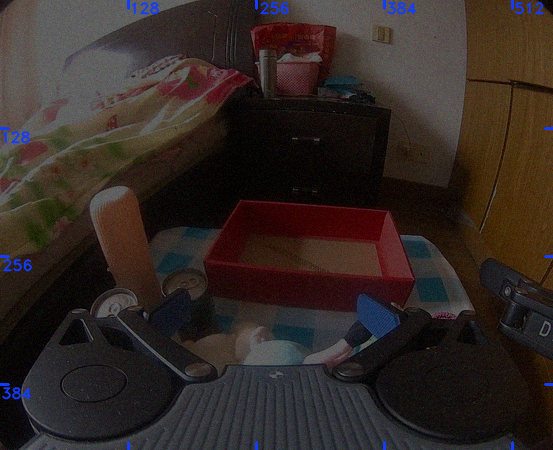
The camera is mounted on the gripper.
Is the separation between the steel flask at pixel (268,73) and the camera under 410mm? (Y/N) N
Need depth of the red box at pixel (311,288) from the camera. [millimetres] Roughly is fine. 334mm
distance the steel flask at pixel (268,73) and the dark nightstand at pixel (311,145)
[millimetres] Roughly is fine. 322mm
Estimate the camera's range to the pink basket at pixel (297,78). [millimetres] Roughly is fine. 873mm
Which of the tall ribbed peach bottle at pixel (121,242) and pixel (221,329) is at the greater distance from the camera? pixel (221,329)
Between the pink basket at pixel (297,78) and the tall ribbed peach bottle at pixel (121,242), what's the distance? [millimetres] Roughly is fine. 912mm
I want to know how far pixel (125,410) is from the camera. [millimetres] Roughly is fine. 40mm
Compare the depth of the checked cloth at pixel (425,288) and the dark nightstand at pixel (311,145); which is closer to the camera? the checked cloth
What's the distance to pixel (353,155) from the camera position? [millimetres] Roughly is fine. 807mm
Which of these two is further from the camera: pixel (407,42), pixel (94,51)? pixel (94,51)
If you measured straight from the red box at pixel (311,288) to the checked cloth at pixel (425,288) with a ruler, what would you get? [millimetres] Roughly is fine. 208mm
